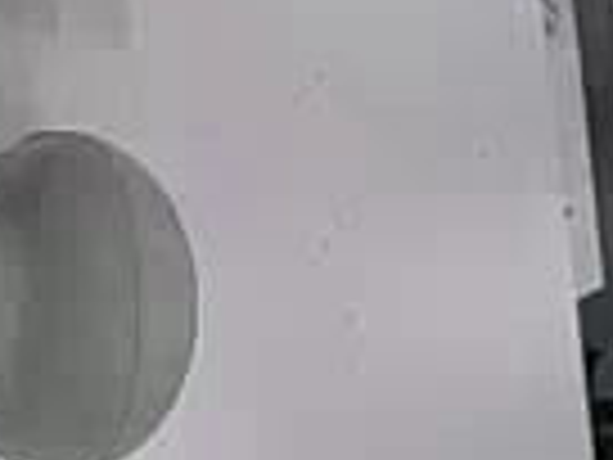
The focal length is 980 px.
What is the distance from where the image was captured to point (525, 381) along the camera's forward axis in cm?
48.6

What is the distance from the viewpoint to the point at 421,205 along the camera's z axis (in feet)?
1.369

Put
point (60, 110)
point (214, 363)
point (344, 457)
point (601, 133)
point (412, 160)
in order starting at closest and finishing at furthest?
point (60, 110) < point (214, 363) < point (344, 457) < point (412, 160) < point (601, 133)

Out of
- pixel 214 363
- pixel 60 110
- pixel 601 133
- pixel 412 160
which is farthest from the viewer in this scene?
pixel 601 133

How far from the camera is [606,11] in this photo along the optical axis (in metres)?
2.896

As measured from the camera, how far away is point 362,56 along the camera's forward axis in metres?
0.390

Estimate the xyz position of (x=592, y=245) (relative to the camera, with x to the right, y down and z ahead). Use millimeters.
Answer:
(742, 47, 2698)

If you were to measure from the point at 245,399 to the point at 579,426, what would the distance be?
0.279 metres

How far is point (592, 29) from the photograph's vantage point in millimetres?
2801

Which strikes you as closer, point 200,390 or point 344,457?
point 200,390

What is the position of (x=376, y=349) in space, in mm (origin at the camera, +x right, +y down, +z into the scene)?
(26, 47, 382)

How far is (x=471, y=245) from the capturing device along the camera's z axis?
0.449 metres

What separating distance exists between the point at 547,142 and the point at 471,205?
0.095 metres

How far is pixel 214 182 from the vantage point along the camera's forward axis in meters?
0.313

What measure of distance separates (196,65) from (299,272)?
0.269ft

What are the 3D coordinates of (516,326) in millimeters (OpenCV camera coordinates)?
(98, 47, 481)

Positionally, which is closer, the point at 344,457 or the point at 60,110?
the point at 60,110

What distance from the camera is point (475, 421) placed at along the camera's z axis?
444 mm

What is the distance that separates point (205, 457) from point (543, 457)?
251mm

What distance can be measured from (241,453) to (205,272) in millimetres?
60

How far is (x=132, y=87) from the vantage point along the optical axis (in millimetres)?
287

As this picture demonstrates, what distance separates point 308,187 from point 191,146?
62 millimetres

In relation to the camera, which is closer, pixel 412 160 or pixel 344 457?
pixel 344 457
